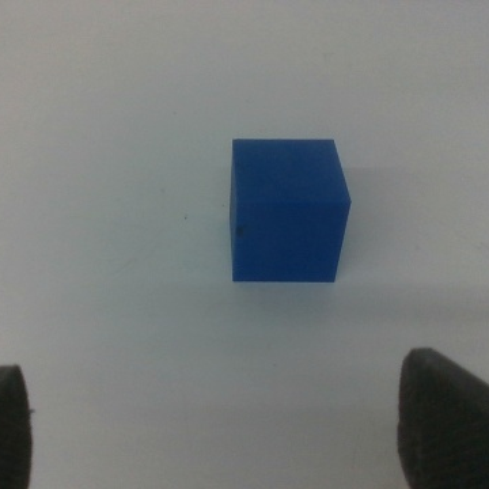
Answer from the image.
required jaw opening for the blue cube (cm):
4.9
